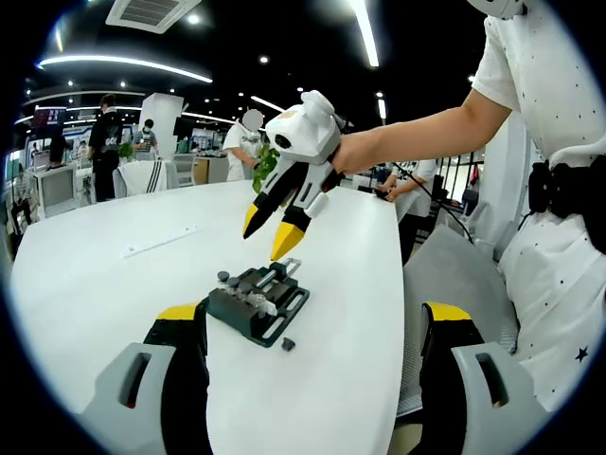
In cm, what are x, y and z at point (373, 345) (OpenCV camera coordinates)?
(9.8, 19.1, 25.1)

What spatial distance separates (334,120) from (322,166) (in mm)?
60

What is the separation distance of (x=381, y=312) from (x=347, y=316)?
0.232 ft

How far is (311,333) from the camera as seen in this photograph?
0.268m

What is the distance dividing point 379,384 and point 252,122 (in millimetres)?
1899

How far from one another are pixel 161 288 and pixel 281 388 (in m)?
0.269

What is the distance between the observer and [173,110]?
12.398 feet

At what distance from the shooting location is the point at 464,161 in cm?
353.6

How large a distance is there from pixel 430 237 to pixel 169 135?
5.721m

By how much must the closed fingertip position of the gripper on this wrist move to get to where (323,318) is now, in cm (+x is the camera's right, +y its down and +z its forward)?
(2.0, 10.5, 18.7)

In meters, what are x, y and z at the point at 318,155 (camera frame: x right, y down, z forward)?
(0.011, -0.076, 0.226)

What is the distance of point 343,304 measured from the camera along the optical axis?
345mm

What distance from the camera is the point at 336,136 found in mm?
234

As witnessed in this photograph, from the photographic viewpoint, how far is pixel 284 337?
23.9cm

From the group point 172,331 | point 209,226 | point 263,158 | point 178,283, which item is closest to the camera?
point 172,331

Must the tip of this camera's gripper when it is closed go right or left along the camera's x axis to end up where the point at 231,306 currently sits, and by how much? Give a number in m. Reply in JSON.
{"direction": "left", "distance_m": 0.109}

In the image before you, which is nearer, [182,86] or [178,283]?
[178,283]

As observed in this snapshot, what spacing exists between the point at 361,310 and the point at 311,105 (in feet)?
1.107

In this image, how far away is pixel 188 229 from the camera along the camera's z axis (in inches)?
20.90

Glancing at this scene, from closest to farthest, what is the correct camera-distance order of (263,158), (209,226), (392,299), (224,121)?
(392,299) < (209,226) < (263,158) < (224,121)

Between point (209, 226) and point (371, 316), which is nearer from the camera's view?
point (371, 316)

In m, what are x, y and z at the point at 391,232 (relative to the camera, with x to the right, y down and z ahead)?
(0.362, 0.054, 0.829)

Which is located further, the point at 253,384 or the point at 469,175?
the point at 469,175

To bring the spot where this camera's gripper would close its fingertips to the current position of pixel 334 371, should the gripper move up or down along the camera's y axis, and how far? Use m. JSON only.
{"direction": "down", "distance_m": 0.137}

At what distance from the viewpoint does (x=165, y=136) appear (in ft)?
12.529

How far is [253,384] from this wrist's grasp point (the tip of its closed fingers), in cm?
15.8

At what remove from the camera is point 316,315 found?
31.0cm
